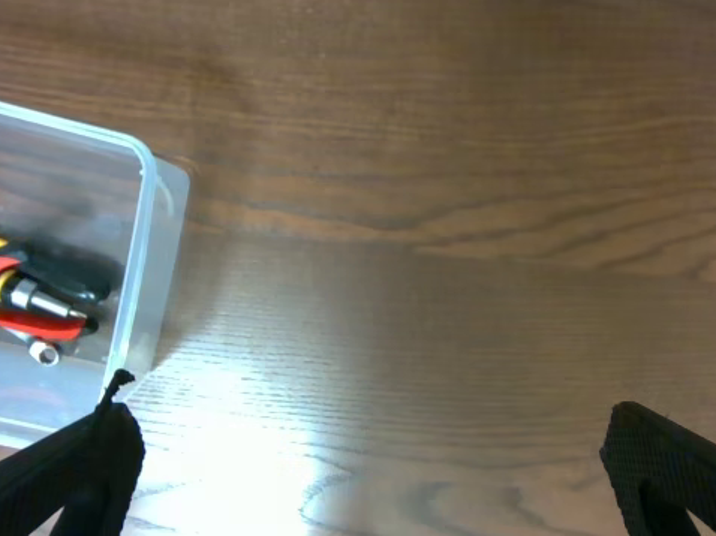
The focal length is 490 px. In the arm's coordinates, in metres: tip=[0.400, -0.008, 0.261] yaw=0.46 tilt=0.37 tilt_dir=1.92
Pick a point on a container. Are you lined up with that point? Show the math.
Container: at (41, 178)
Where the gripper would land: (354, 287)
Offset right in the image ≈ -0.230 m
Offset up in the image ≈ 0.079 m
Image right, in the arm's axes = (cos(yaw), sin(yaw)) = (cos(0.46), sin(0.46)) = (0.896, 0.444)
Image up, in the arm's axes = (-sin(yaw), cos(yaw)) = (-0.444, 0.896)
Move = offset right × image right + offset up × image up = -0.230 × (0.896, 0.444) + 0.079 × (-0.444, 0.896) = (-0.241, -0.031) m
Target = tip + move = (0.400, -0.008) + (-0.241, -0.031) = (0.159, -0.039) m
Length of the move = √((-0.241)² + (-0.031)²) = 0.243 m
Lined up (within 0.02 m)? 0.243 ≥ 0.02, so no
